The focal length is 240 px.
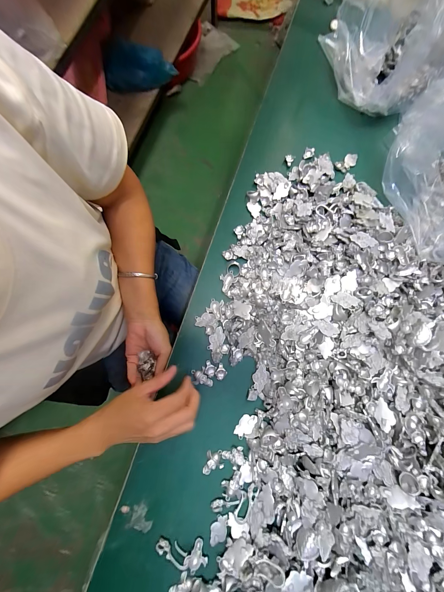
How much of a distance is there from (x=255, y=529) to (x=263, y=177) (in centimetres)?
52.5

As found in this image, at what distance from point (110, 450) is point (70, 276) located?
3.534 ft

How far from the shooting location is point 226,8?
128.2 centimetres

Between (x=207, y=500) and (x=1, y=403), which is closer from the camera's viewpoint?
(x=1, y=403)

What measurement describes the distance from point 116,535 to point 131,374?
0.666ft

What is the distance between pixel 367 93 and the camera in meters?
0.414

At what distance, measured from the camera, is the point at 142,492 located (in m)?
0.329

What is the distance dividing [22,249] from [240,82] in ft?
5.386

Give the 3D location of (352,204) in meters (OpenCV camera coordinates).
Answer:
(0.211, -0.148, 0.381)

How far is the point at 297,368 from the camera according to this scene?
33.7 cm

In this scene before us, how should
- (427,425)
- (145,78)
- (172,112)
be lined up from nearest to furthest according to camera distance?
(427,425), (145,78), (172,112)

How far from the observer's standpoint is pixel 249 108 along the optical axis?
128.3 centimetres

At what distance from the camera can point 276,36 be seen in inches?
49.15

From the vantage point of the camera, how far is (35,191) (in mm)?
186

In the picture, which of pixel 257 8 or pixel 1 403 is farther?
pixel 257 8

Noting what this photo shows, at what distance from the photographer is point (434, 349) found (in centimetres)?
30.8

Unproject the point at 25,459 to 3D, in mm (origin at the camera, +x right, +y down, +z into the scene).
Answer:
(-237, 197, 284)

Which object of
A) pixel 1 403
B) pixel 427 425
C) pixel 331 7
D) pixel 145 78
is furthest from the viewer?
pixel 145 78

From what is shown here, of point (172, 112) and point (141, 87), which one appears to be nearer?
point (141, 87)

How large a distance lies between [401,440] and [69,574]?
53.44 inches

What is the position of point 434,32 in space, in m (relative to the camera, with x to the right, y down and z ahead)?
(0.294, -0.363, 0.325)

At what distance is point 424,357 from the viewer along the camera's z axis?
0.312 metres

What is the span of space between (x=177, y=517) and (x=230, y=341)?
0.249 m
